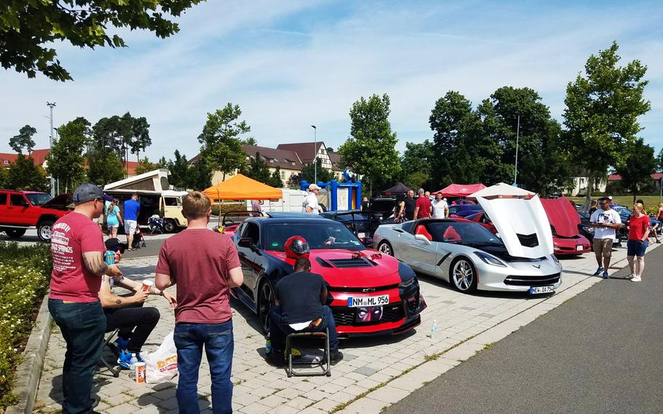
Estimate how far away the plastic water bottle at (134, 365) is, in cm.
463.3
